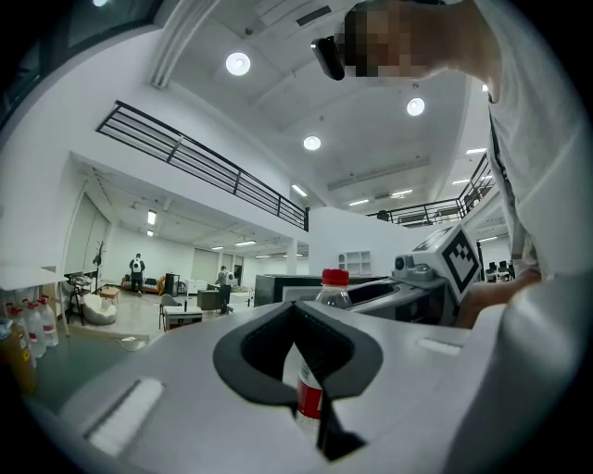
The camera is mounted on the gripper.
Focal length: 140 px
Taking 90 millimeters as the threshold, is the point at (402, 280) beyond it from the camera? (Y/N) Y
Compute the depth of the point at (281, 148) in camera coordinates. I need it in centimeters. 467.8 centimeters
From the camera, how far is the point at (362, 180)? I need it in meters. 6.418 meters
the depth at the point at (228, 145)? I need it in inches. 122.5 inches
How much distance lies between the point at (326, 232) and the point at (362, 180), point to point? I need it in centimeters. 389.5 centimeters
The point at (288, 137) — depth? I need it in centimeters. 463.1 centimeters
